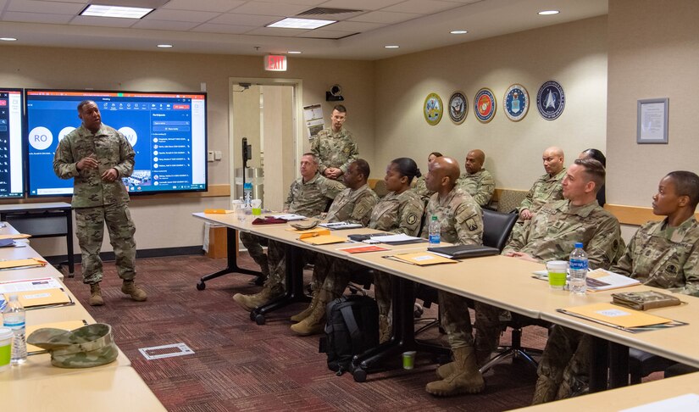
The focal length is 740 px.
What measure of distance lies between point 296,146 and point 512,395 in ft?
20.6

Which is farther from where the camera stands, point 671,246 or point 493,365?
point 493,365

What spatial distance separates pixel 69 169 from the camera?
5996mm

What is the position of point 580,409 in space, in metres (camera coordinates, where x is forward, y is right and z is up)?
(1.82, 0.57, -0.50)

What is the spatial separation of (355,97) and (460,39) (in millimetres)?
2354

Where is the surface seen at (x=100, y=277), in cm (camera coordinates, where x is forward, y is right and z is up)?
(629, -211, -61)

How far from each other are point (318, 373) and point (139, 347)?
1348 millimetres

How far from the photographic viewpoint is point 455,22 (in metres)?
6.82

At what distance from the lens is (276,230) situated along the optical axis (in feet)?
17.7

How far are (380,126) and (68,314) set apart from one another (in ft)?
25.0

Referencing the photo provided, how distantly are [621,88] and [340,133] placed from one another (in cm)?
338

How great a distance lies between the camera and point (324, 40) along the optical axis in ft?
28.3

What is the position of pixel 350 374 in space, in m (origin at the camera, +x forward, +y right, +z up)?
(4.36, 0.00, -0.99)

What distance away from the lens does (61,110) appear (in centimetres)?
818

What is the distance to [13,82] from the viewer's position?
807 centimetres

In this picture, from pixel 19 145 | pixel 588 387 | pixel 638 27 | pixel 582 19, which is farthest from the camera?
pixel 19 145

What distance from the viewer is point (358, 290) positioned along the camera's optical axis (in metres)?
6.35

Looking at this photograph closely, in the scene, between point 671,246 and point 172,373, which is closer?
point 671,246

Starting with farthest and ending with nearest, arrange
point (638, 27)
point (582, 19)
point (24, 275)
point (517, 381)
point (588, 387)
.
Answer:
point (582, 19)
point (638, 27)
point (517, 381)
point (24, 275)
point (588, 387)

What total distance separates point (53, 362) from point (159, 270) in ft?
19.5

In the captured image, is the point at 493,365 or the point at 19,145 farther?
the point at 19,145

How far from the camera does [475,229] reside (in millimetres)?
4449

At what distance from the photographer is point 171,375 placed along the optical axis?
438cm
